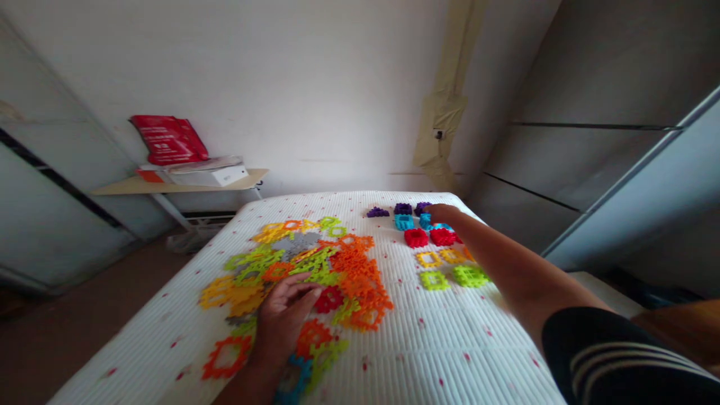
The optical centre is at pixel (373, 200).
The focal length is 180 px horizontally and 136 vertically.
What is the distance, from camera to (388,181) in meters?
1.32

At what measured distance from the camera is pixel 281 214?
1.996 feet

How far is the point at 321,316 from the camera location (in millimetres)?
310

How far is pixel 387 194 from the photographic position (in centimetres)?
76.6

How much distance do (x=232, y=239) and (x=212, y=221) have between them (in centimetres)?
150.4

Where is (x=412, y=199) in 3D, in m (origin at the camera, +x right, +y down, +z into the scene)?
(0.157, -0.004, 0.719)

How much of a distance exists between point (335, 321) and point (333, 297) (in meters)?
0.05

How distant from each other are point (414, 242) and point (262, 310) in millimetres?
343

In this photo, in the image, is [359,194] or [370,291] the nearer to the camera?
[370,291]

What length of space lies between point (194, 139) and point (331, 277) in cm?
145.6

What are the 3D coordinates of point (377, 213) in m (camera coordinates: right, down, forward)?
(0.013, 0.057, 0.589)

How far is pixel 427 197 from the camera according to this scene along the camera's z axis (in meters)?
0.73

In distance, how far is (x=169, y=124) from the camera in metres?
1.01

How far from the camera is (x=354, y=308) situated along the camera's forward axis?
31.1cm

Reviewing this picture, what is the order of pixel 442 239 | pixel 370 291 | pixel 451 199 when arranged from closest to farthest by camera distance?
pixel 370 291 → pixel 442 239 → pixel 451 199

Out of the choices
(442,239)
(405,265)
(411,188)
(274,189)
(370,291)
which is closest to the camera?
(370,291)

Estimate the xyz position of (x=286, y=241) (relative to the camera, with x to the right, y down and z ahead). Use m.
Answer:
(-0.228, 0.142, 0.461)

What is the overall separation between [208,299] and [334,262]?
0.794ft

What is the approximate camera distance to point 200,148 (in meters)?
1.13

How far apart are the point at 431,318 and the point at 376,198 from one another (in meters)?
0.51

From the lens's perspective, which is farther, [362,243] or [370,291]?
[362,243]

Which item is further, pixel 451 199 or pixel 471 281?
pixel 451 199

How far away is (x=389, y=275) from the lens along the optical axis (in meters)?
0.39
